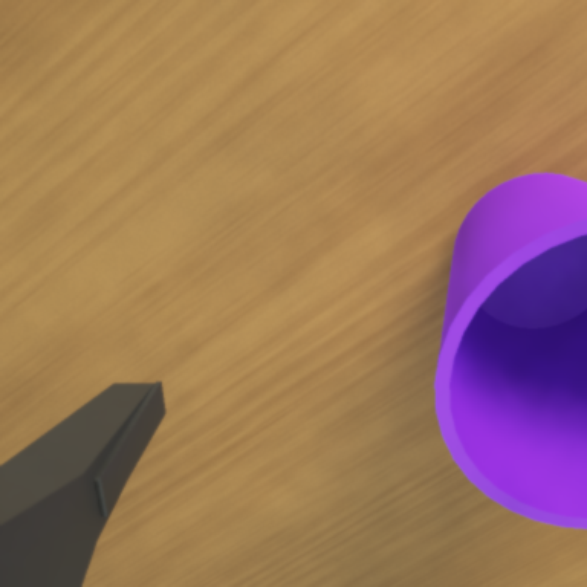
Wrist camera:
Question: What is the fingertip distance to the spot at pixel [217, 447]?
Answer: The fingertips are 14.4 cm from the spot at pixel [217, 447].

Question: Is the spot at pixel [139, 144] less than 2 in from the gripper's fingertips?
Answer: nope

